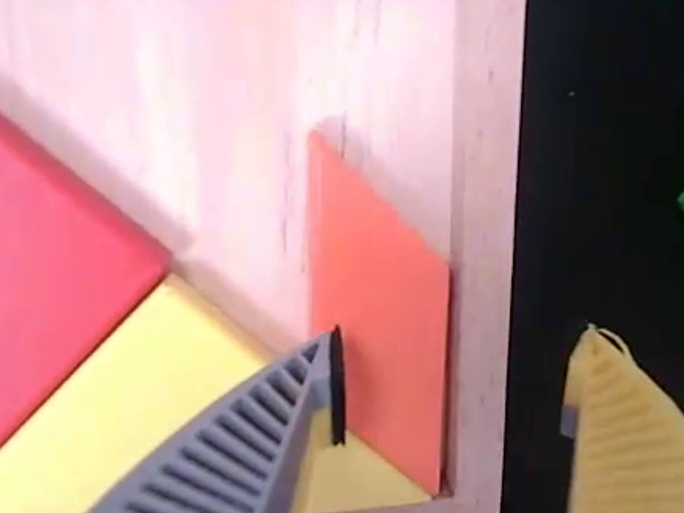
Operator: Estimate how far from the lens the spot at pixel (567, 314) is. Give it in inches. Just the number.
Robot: 5.8
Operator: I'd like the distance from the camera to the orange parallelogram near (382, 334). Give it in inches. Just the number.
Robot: 5.5
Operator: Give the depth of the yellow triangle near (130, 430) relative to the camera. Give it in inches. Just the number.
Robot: 5.3
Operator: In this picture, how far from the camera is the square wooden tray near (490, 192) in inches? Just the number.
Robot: 5.3
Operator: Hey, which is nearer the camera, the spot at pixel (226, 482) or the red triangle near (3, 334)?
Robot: spot at pixel (226, 482)
